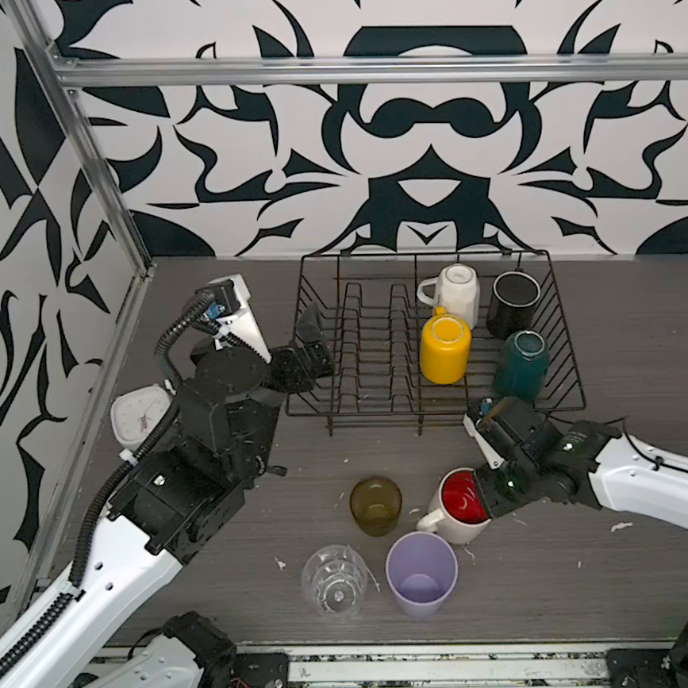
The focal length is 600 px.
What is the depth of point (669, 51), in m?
0.951
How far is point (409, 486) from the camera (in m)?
0.847
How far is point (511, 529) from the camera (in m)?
0.890
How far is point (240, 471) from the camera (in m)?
0.541
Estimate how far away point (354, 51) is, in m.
0.942
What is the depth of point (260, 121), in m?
1.028
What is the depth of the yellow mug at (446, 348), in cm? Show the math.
Real size ≈ 13.0 cm
Opposite edges: (446, 311), (446, 385)
Apparent size = 385 - 311 = 74 px
Depth = focal length * real size / apparent size = 600 * 13.0 / 74 = 105.4 cm
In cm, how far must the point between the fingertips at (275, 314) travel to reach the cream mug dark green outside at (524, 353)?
40.8
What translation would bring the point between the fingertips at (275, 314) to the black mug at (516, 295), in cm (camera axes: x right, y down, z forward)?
33.9, -3.6, 32.5
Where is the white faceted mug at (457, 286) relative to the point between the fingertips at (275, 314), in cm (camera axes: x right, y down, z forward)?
23.9, -5.1, 31.9
